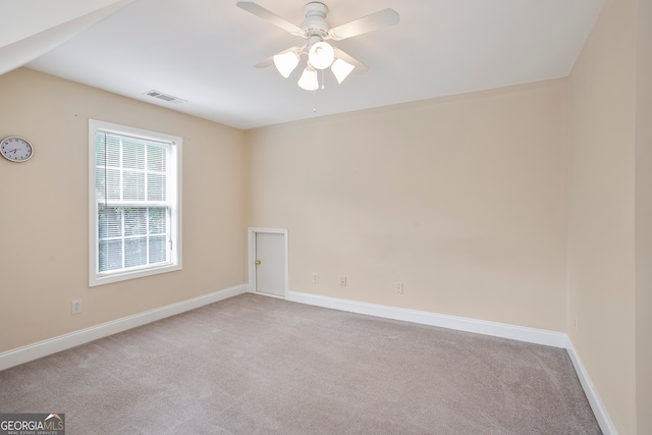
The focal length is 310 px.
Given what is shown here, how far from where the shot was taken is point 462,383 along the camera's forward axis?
235 cm

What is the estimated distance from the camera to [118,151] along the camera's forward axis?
334 centimetres

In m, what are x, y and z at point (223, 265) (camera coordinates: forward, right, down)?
(4.53, -1.48, 0.69)

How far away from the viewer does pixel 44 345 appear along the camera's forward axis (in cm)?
274

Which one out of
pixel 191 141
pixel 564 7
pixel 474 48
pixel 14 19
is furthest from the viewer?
pixel 191 141

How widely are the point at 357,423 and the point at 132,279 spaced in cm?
282

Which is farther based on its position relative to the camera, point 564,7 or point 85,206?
point 85,206

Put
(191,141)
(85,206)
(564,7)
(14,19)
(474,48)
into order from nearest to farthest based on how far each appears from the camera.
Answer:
(14,19) → (564,7) → (474,48) → (85,206) → (191,141)

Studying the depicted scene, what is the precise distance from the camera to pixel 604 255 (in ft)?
6.07

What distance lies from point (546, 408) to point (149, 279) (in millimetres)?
3832

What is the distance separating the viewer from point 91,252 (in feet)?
10.1

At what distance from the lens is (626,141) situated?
153 centimetres

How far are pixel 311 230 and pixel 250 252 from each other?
3.83ft

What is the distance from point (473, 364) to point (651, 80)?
222cm

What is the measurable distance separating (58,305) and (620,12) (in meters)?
4.50

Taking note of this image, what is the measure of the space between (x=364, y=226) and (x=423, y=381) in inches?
75.2

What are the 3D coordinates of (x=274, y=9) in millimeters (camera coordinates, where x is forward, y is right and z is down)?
(1869, -306, -1237)

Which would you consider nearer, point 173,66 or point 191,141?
point 173,66

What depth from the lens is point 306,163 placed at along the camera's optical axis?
170 inches

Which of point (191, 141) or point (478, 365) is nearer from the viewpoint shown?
point (478, 365)

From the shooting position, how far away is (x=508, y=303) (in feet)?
10.3

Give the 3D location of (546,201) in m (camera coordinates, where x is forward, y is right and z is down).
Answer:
(2.95, 2.07, -0.15)

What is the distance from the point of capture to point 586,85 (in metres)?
2.24
